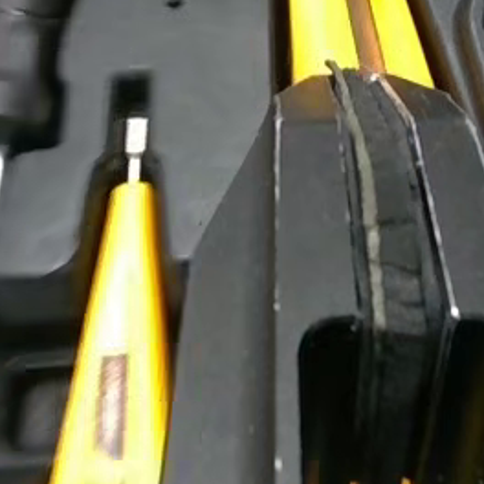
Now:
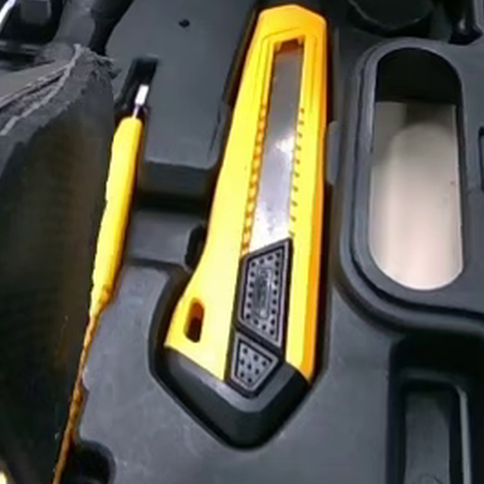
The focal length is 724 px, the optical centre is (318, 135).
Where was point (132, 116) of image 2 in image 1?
[131, 178]
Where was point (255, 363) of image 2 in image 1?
out of view
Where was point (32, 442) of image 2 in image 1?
on the gripper
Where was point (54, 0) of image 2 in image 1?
out of view
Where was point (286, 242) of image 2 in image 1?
hidden
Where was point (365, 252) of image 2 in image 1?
out of view
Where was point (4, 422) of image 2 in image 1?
on the gripper
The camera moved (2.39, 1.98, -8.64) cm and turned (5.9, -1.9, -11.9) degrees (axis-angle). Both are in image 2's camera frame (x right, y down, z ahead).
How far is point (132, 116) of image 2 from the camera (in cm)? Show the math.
Match in image 1: (131, 178)
Lens distortion: small
With the camera's turn undone = (131, 178) rotated by (-5.9, 1.9, 11.9) degrees = (142, 215)
Disparity in y = 215 - 116 = 99 px
Pixels from centre = 215 - 135 = 80 px
Depth = (focal length * move down - pixels from centre * move ahead) / disparity = (724 * 1.98 - 80 * (-8.64)) / 99 = (1433.52 - (-691.2)) / 99 = 2124.72 / 99 = 21.5 cm
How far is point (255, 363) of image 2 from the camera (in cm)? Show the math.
Match in image 1: out of view, so can't triangulate
Depth ~ 16.4 cm
